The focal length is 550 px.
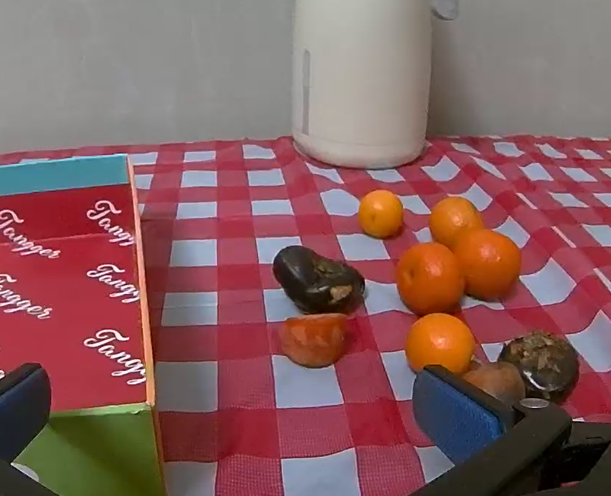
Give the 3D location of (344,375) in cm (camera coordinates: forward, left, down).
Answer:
(25.8, -1.9, 6.0)

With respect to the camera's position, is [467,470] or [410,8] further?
[410,8]

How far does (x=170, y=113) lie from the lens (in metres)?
0.58

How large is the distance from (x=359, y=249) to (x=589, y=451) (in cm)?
28.3

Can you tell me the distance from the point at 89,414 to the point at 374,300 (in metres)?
0.20

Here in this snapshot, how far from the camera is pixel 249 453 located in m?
0.21

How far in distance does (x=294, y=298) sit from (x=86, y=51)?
40.6cm

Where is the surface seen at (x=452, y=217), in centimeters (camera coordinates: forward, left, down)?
(34.8, -9.5, -1.9)

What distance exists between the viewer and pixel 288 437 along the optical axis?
0.22 m

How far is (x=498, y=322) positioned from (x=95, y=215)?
10.48 inches

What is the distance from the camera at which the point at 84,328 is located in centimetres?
27.5

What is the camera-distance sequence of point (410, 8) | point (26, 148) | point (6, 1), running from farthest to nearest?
point (26, 148) > point (6, 1) > point (410, 8)

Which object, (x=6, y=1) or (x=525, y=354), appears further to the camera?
(x=6, y=1)

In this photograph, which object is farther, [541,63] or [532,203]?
[541,63]

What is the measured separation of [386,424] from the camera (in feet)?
0.76

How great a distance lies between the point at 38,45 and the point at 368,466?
0.53m

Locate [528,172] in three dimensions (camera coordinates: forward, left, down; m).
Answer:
(0.510, -0.220, -0.072)

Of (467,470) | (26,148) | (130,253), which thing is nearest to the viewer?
(467,470)

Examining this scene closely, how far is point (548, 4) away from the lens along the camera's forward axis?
579 mm

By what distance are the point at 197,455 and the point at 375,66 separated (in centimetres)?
35.5

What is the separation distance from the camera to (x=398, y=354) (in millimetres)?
273

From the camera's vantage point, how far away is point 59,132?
0.56m

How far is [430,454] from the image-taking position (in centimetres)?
21.4
